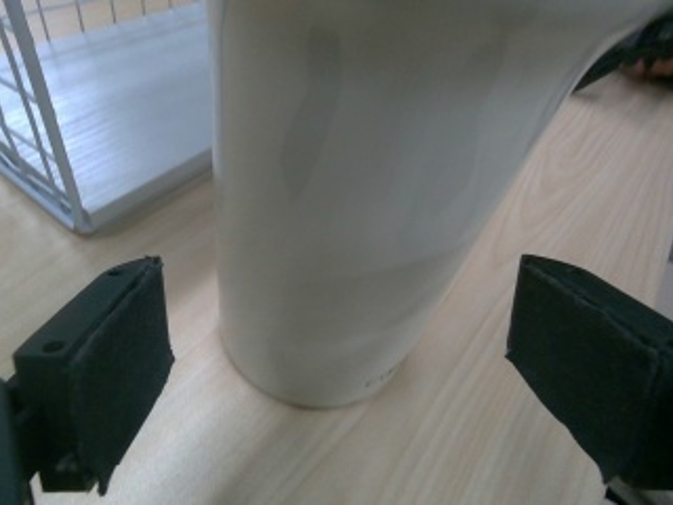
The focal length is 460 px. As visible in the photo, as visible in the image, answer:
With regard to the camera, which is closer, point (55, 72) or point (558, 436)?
point (558, 436)

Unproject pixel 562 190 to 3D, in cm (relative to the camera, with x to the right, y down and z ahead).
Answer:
(13.9, -3.9, 29.7)

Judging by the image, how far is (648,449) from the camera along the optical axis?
7.0 centimetres

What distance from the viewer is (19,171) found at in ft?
0.671

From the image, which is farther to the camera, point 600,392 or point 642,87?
point 642,87

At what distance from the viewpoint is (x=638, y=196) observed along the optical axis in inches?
12.07

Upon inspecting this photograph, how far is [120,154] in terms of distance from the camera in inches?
9.15

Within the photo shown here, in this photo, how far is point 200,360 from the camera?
6.71 inches

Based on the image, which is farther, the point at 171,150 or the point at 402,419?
the point at 171,150

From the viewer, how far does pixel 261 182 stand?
10.2 cm

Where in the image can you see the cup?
(364, 190)

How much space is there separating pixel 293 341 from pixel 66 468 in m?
0.079

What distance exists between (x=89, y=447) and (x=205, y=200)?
0.585 ft

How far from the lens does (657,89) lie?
435 mm

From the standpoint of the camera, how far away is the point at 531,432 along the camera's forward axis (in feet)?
0.584

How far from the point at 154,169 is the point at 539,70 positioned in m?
0.199

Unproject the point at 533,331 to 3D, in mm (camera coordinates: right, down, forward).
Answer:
(38, 15, 93)
